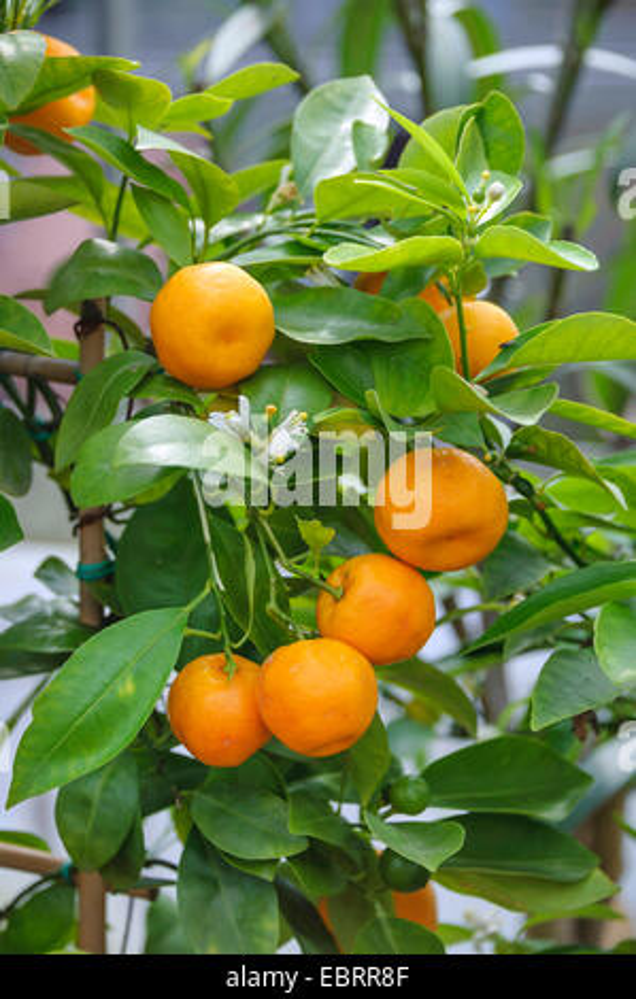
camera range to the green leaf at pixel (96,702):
456mm
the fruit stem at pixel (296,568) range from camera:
479mm
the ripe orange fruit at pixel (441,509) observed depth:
463mm
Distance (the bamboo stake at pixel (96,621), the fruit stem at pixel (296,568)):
124mm
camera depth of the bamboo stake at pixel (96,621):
574mm
